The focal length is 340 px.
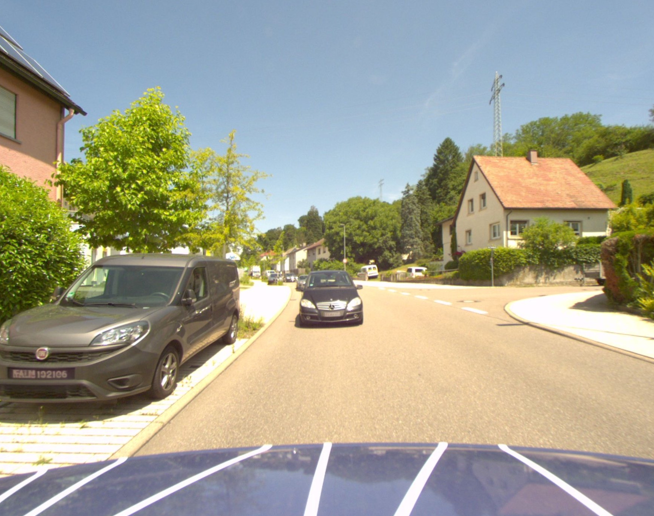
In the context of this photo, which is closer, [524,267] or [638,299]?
[638,299]

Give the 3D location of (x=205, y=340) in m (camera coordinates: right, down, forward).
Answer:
(-1.93, 1.32, 5.36)

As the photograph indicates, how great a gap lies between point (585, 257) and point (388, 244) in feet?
106

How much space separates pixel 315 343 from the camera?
7.73m

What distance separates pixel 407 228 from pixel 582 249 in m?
30.6

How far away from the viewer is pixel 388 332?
887 cm

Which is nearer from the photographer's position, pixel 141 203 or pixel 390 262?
pixel 141 203

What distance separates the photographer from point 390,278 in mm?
36208

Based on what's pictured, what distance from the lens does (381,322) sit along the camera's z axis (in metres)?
10.6

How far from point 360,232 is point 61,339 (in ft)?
174

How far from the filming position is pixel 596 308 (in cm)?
1153

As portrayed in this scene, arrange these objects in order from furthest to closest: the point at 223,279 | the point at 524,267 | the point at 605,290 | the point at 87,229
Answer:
the point at 524,267
the point at 87,229
the point at 605,290
the point at 223,279

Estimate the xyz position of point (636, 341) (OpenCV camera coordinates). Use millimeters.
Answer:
(6329, 1720, 6890)

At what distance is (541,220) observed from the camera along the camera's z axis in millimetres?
25548

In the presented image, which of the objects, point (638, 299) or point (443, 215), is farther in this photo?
point (443, 215)

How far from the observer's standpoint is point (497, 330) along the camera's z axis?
868 cm

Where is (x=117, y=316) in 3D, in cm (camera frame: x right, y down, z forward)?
(-260, 73, 422)

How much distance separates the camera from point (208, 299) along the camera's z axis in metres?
5.67

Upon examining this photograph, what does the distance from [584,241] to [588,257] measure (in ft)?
11.9

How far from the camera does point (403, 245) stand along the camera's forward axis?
53.7 m

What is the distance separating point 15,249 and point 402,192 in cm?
5272

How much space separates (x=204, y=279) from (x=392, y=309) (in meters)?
9.63

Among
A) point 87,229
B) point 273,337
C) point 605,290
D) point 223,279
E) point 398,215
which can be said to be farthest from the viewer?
point 398,215
